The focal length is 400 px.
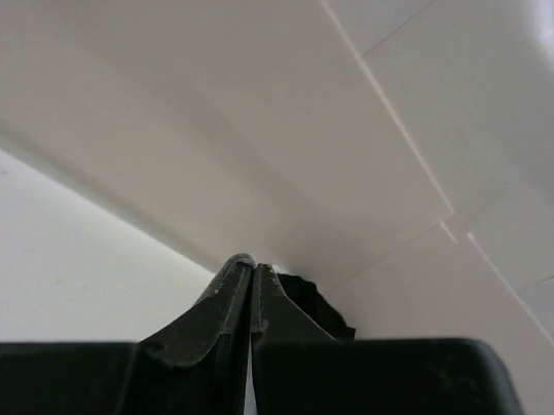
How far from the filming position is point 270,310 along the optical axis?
0.09 metres

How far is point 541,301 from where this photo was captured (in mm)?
1380

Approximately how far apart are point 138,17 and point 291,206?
478 millimetres

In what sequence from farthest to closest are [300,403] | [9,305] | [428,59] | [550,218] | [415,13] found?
1. [550,218]
2. [428,59]
3. [415,13]
4. [9,305]
5. [300,403]

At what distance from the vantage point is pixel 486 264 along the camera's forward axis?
93.6 cm

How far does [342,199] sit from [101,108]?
528mm

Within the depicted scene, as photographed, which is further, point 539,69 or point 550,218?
point 550,218

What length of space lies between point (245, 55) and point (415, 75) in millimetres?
324

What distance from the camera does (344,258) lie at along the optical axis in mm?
1065

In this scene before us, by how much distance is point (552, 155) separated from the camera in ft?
3.13

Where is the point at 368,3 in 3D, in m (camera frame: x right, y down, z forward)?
(0.148, -0.330, 0.666)

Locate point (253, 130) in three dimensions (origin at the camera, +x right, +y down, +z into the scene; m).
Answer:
(-0.044, -0.140, 0.742)

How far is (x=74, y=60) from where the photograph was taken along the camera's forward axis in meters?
0.60

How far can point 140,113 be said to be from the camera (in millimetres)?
674

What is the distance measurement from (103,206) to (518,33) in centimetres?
83.4

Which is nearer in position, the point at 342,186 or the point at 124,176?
the point at 124,176

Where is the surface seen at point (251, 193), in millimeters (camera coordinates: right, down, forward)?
(-55, -29, 846)

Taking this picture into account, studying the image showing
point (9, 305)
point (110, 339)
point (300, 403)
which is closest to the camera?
point (300, 403)

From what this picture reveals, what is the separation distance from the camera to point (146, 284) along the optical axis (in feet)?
2.43

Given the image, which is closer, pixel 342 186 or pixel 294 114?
pixel 294 114

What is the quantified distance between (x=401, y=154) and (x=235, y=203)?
0.36 metres

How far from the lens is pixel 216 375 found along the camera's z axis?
0.05 metres

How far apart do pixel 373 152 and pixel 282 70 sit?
276 millimetres
